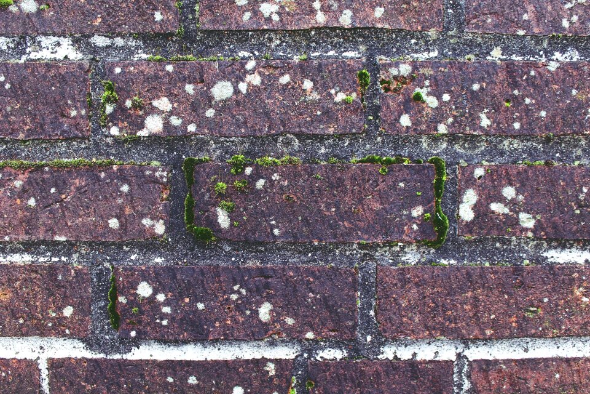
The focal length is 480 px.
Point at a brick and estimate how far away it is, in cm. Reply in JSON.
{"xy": [235, 97], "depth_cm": 40.5}
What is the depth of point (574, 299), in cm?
41.8
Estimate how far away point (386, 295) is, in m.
0.42
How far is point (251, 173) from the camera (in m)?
0.41
